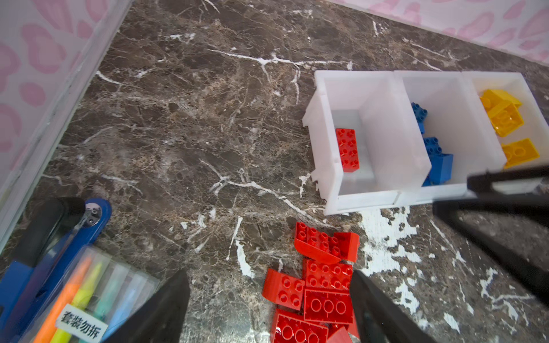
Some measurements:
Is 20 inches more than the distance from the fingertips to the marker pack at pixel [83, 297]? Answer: yes
